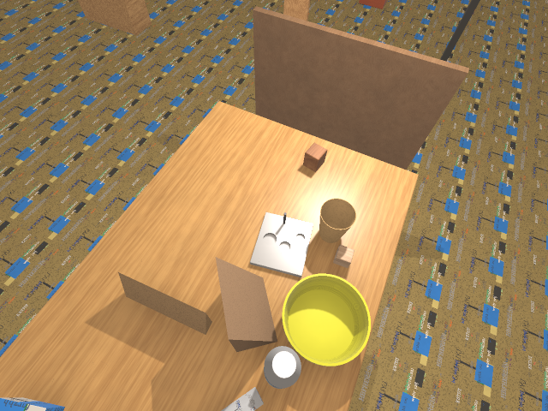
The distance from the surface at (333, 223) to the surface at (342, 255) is 0.08 m.
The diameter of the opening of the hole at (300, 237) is 0.02 m.
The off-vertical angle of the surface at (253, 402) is 21 degrees.
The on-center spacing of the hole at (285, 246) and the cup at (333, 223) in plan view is 0.10 m.
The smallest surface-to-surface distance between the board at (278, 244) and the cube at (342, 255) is 0.05 m.
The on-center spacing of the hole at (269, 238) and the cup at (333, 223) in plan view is 0.12 m.
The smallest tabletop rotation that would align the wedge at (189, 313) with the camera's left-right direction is 23 degrees.
